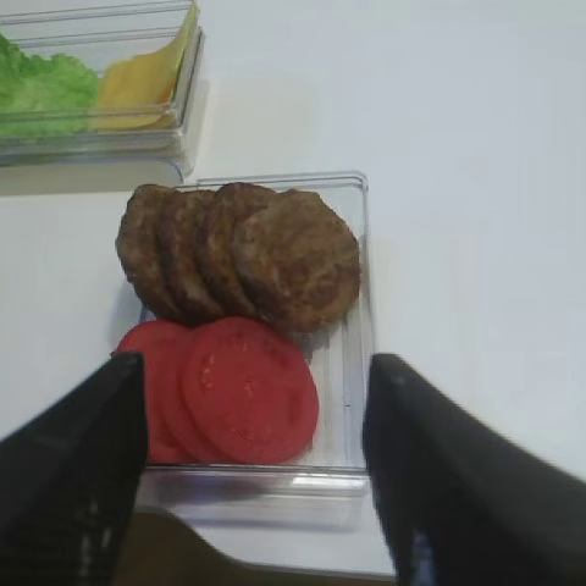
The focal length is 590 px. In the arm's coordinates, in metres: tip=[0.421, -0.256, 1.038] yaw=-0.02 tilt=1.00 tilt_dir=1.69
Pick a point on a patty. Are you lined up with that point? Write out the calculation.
Patty: pixel (296, 250)
Spot straight below the gripper: (343, 570)
Gap right in the picture ≈ -0.011 m
Gap up in the picture ≈ 0.169 m
Picture right, in the arm's axes = (cos(yaw), sin(yaw)) = (cos(-0.02), sin(-0.02)) = (1.000, -0.020)
Picture up, in the arm's axes = (-sin(yaw), cos(yaw)) = (0.020, 1.000)
Move = gap right × picture right + gap up × picture up = -0.011 × (1.000, -0.020) + 0.169 × (0.020, 1.000) = (-0.008, 0.169) m
New position = tip + move = (0.421, -0.256) + (-0.008, 0.169) = (0.413, -0.087) m
Length of the move = √((-0.008)² + 0.169²) = 0.169 m
Lined up (within 0.02 m)? 0.169 ≥ 0.02, so no
